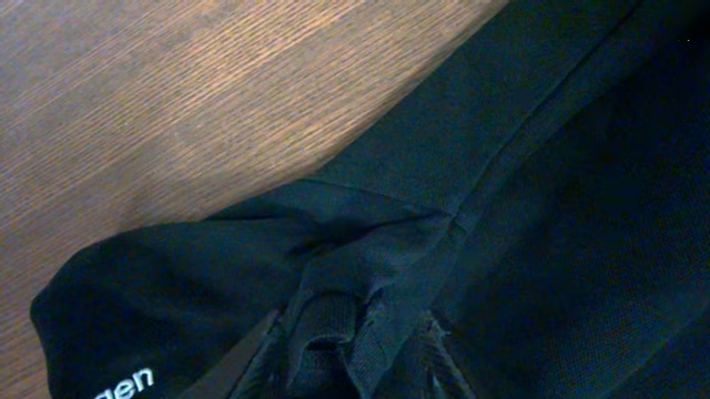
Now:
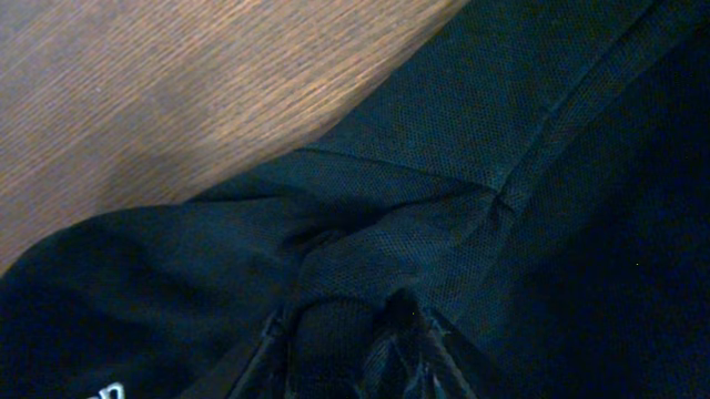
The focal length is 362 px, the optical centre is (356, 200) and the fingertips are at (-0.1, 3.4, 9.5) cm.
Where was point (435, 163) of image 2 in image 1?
[406, 193]
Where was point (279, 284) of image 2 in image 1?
[282, 286]
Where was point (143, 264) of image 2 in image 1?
[168, 270]
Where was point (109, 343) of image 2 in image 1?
[140, 337]
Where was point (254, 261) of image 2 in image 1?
[263, 268]
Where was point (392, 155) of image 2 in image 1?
[374, 186]
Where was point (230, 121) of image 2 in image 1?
[242, 154]
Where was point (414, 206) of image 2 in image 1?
[390, 226]
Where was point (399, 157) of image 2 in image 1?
[380, 188]
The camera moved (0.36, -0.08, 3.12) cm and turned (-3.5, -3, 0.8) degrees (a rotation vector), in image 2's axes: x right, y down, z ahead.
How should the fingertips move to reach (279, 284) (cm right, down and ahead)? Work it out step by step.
Match in image 1: (282, 286)
Lens distortion: small
Corrected for the turn = (282, 286) rotated by (3.5, 3, -0.8) degrees = (303, 263)
Shift in x = 303 - 279 = 24 px
Pixels from centre = 303 - 356 = -53 px
Depth = (focal length × move right - pixels from centre × move ahead) / shift = (362 × 0.36 - (-53) × 3.12) / 24 = (130.32 - (-165.36)) / 24 = 295.68 / 24 = 12.3 cm
Right of the camera = (x - centre x) × depth / focal length = (279 - 356) × 12.3 / 362 = -2.6 cm
Down from the camera = (y - centre y) × depth / focal length = (284 - 200) × 12.3 / 362 = 2.9 cm
Offset = (right, down, depth) - fingertips = (-2.6, 2.9, 12.3) - (-0.1, 3.4, 9.5) = (-2.5, -0.5, 2.8) cm
Between the fingers? no
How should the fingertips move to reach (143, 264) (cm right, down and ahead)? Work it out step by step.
Match in image 1: (168, 270)
Lens distortion: small
Corrected for the turn = (168, 270) rotated by (3.5, 3, -0.8) degrees = (194, 248)
Shift in x = 194 - 143 = 51 px
Pixels from centre = 194 - 356 = -162 px
Depth = (focal length × move right - pixels from centre × move ahead) / shift = (362 × 0.36 - (-162) × 3.12) / 51 = (130.32 - (-505.44)) / 51 = 635.76 / 51 = 12.5 cm
Right of the camera = (x - centre x) × depth / focal length = (143 - 356) × 12.5 / 362 = -7.4 cm
Down from the camera = (y - centre y) × depth / focal length = (264 - 200) × 12.5 / 362 = 2.2 cm
Offset = (right, down, depth) - fingertips = (-7.4, 2.2, 12.5) - (-0.1, 3.4, 9.5) = (-7.3, -1.2, 3.0) cm
Between the fingers? no
